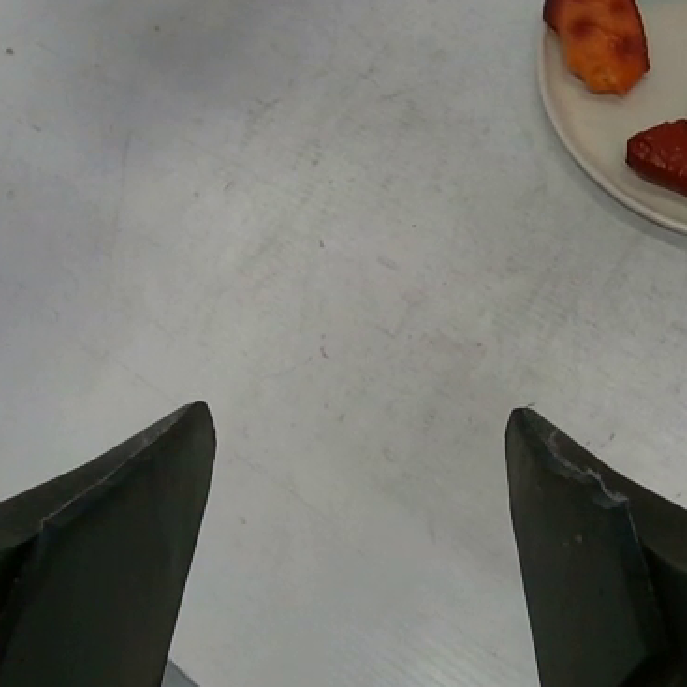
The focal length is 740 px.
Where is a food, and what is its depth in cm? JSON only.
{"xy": [594, 15], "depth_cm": 33.7}
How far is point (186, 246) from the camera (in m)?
0.392
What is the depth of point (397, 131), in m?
0.379
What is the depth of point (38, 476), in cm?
37.6
